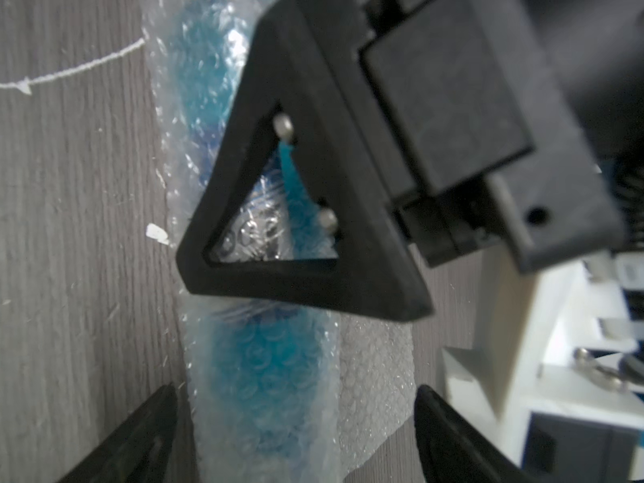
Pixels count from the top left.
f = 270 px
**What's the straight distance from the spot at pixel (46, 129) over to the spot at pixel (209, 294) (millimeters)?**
The spot at pixel (46, 129) and the spot at pixel (209, 294) are 90mm apart.

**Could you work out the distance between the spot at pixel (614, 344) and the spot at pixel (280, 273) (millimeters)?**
A straight line from the spot at pixel (614, 344) to the spot at pixel (280, 273) would be 95mm long.

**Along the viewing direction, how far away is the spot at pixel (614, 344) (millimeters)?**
The spot at pixel (614, 344) has a depth from the camera of 81mm.

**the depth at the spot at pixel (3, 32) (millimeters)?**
In camera coordinates, the spot at pixel (3, 32) has a depth of 92mm.

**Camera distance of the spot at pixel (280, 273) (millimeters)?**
Seen from the camera, the spot at pixel (280, 273) lies at a depth of 74mm.

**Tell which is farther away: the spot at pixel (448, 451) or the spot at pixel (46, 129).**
Of the pair the spot at pixel (448, 451) and the spot at pixel (46, 129), the one farther out is the spot at pixel (46, 129).

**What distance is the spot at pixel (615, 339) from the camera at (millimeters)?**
From the lens, the spot at pixel (615, 339) is about 81mm away.

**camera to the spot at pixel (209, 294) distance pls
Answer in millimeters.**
The photo places the spot at pixel (209, 294) at a depth of 94mm.

